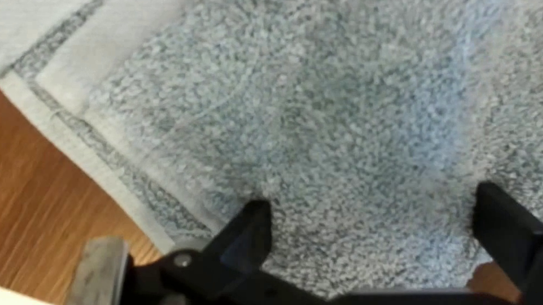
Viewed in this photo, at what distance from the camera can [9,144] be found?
0.133 metres

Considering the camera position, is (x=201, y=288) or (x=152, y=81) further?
(x=152, y=81)

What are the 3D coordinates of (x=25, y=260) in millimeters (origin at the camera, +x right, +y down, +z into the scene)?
(-87, 39, 149)

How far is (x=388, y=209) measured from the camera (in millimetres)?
146

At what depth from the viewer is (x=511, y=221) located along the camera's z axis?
0.391 feet

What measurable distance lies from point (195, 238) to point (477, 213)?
0.103m

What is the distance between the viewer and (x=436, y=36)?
124mm

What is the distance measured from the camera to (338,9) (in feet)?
0.401

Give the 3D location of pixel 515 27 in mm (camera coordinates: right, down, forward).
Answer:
(82, -42, 130)

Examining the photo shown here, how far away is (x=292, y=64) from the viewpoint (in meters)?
0.128

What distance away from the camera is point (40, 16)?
0.122 metres

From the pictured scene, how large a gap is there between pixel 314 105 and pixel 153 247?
3.12 inches

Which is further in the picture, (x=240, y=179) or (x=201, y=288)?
(x=240, y=179)

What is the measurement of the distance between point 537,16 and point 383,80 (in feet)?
0.189

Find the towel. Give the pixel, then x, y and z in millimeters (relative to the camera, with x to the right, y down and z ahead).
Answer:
[365,95], at (31, -19, 131)

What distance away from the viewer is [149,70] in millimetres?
127

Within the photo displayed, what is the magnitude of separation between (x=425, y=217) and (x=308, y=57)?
7.4 cm
